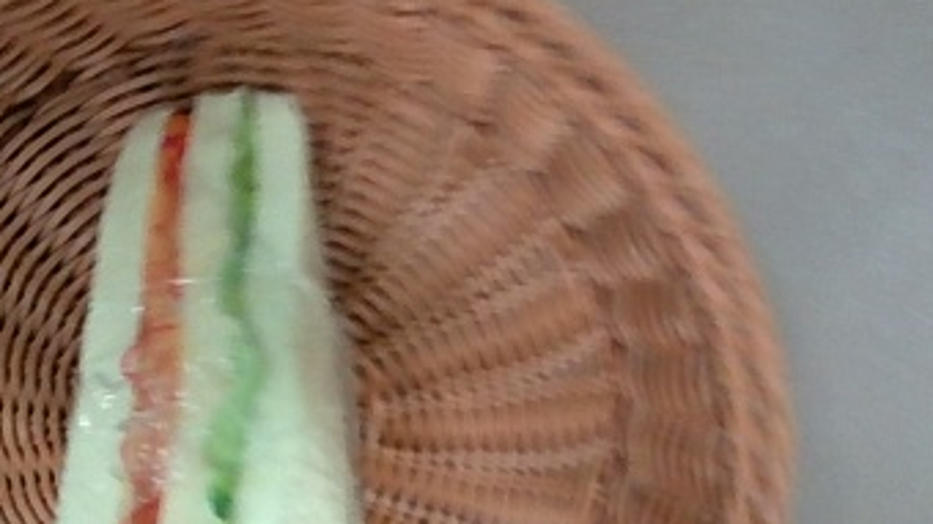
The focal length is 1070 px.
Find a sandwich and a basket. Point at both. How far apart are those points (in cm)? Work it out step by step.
Sandwich: at (209, 396), depth ≈ 23.5 cm
Basket: at (574, 349), depth ≈ 29.8 cm
Offset in the image plane ≈ 8.7 cm
Depth offset = 29.8 - 23.5 = 6.3 cm
Straight-line distance = √(offset in the image plane² + depth offset²) = √(8.7² + 6.3²) = 10.7 cm
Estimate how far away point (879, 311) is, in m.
0.304
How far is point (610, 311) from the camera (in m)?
0.292
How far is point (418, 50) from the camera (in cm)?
27.1
